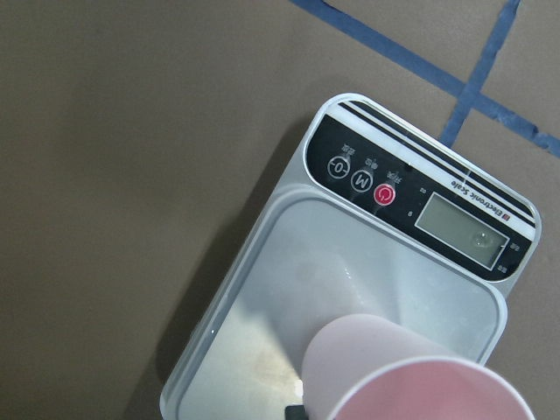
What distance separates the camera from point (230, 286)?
0.673 ft

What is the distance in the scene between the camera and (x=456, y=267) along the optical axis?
22.0cm

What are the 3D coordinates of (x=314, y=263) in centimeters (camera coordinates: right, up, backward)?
(1.8, -2.6, -21.0)

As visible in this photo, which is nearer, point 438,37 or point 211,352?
point 211,352

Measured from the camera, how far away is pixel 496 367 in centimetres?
26.1

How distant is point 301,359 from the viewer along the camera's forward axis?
213 mm

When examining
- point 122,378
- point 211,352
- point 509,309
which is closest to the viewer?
point 211,352

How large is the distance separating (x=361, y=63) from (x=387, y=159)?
2.23 inches

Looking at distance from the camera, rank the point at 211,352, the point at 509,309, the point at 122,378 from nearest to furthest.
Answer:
the point at 211,352, the point at 122,378, the point at 509,309

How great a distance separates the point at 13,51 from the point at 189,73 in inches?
3.44

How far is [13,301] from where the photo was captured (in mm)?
217

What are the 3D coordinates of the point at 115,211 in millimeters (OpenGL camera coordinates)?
(-89, 1, -219)

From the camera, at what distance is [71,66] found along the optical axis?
208mm

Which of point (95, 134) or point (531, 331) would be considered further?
point (531, 331)

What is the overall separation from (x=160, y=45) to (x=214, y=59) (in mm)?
28

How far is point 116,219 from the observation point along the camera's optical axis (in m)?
0.219

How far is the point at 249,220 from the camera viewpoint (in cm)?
22.8

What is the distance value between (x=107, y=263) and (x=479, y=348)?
209mm

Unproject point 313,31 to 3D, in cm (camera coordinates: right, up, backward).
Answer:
(1.8, 9.8, -22.1)

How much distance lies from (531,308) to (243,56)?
0.768 feet

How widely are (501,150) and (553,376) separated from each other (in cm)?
15.5

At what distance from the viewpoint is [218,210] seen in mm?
225

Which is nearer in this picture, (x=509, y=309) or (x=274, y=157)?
(x=274, y=157)
